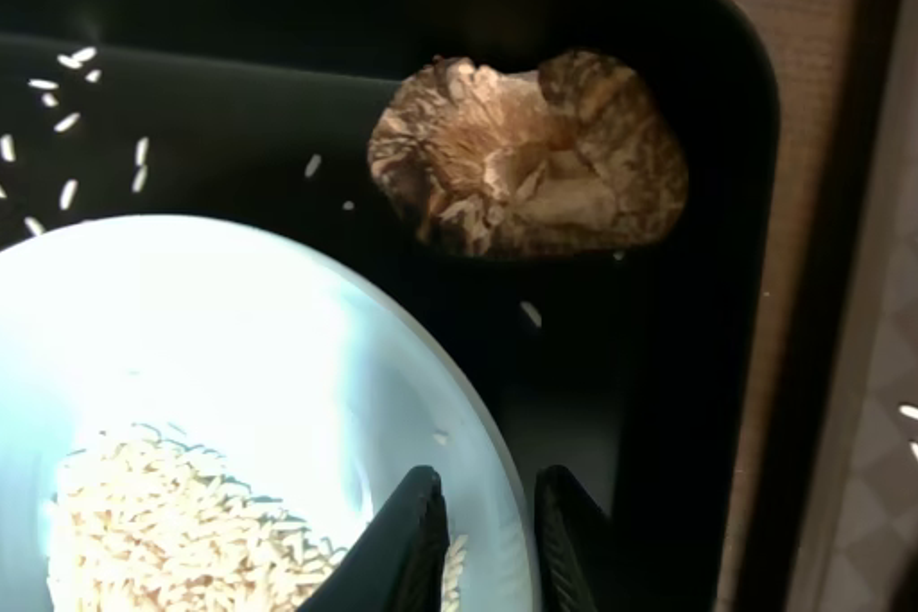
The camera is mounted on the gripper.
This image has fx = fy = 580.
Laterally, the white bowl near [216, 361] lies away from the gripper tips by 5 centimeters to the left.
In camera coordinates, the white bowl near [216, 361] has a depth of 11 centimeters.
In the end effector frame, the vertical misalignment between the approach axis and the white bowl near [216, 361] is 1 centimeter up.
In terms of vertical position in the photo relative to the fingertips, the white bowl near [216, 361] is further up.
